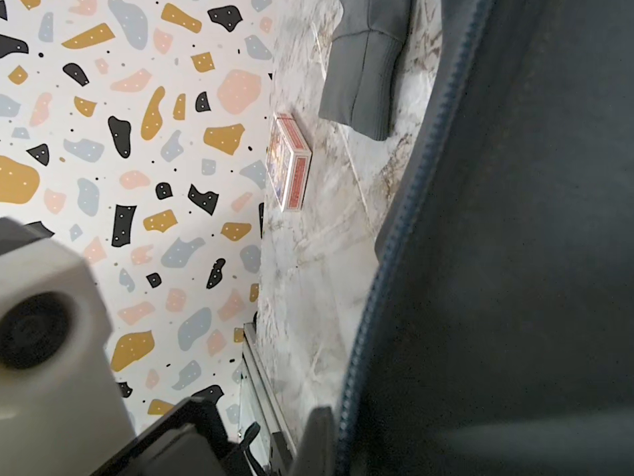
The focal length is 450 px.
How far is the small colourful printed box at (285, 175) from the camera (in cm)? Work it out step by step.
True size ≈ 8.4 cm
Edges: (281, 209), (293, 118)
Apparent size = √((293 − 281)² + (209 − 118)²) = 92 px
Depth = focal length × true size / apparent size = 450 × 8.4 / 92 = 41.1 cm
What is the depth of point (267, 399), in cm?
51.2
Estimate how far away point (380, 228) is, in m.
0.27
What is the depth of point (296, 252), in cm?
43.4
